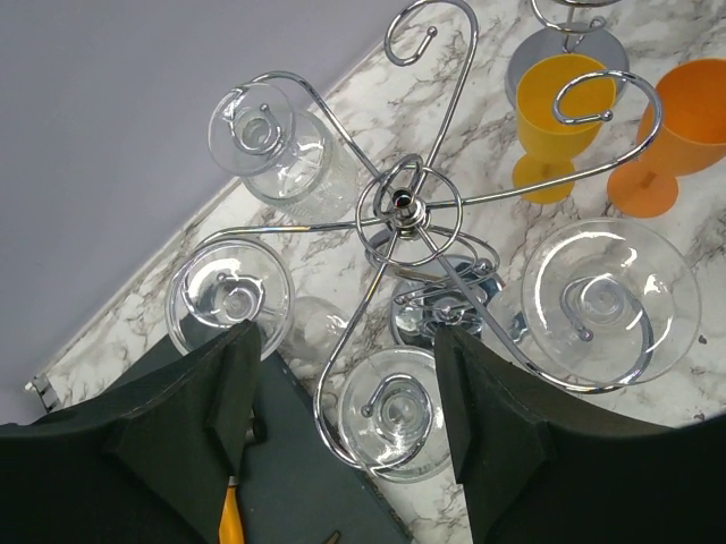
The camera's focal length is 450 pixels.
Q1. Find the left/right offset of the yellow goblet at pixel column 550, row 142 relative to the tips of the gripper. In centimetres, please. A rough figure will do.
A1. Right: 18 centimetres

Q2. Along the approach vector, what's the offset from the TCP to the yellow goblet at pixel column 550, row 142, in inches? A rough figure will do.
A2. 11 inches

